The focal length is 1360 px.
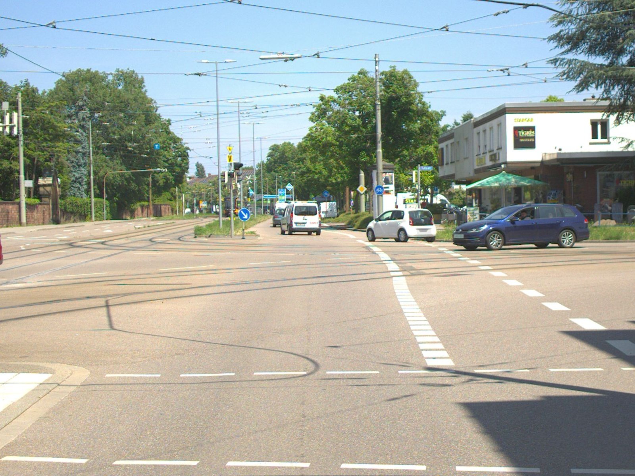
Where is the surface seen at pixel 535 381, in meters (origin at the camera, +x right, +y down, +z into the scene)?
(1.87, 1.23, 11.68)

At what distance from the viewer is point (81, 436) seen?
9203 mm

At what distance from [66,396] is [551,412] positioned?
3913mm

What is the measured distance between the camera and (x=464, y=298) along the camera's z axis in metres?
21.8

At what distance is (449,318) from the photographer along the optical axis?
58.6 feet

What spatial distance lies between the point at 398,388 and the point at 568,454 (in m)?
2.99

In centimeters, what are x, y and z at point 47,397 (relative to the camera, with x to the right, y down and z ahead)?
(-217, 127, 1095)

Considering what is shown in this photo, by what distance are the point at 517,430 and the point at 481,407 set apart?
1044 mm

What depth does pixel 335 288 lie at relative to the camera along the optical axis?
24.4 m

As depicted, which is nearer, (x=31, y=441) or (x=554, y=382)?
(x=31, y=441)

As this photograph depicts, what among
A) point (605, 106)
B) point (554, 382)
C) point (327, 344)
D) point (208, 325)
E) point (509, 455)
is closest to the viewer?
point (509, 455)

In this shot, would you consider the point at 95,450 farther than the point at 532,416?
No

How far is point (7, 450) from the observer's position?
871 cm

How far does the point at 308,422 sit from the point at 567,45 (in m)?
60.4

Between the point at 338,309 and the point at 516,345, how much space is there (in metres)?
5.61

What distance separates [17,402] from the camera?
10659 mm

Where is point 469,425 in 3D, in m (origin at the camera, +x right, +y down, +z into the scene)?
(1.07, 1.31, 9.57)

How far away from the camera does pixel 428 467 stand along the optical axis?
8048 millimetres

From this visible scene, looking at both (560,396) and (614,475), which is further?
(560,396)

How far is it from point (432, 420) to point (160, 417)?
2037mm

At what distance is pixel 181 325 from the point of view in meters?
17.3

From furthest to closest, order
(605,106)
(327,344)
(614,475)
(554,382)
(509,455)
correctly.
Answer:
(605,106)
(327,344)
(554,382)
(509,455)
(614,475)

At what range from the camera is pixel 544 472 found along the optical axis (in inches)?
314
